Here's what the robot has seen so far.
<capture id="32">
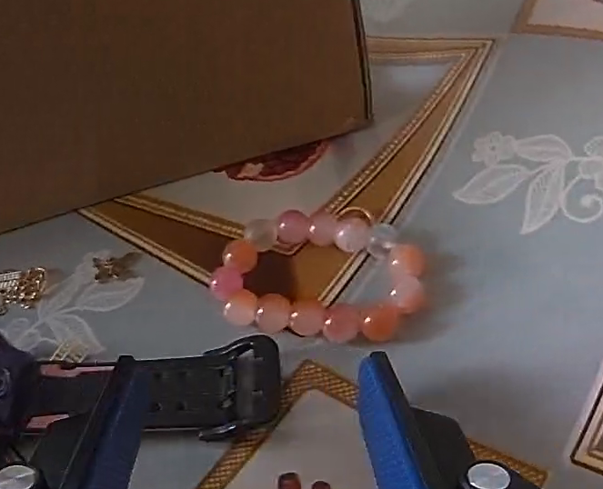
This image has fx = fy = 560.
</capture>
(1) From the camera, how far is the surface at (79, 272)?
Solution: 17.7 centimeters
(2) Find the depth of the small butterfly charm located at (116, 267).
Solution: 17.4 centimeters
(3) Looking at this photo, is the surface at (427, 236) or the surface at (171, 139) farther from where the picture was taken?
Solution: The surface at (171, 139)
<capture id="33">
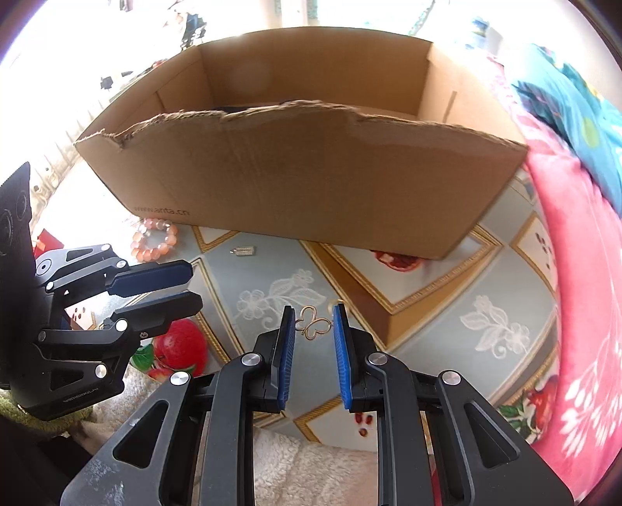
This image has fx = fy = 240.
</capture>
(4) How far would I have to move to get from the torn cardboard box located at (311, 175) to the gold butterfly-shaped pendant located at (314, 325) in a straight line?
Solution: 12.0 centimeters
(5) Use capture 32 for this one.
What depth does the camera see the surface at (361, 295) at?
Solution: 14.7 centimeters
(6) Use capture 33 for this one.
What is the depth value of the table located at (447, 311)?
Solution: 17.8 centimeters
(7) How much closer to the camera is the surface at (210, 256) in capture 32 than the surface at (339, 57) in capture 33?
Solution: 4.8 centimeters
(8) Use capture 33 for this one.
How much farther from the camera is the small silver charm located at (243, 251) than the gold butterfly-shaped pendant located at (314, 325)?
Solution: 3.3 centimeters
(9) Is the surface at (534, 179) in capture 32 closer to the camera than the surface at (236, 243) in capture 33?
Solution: Yes
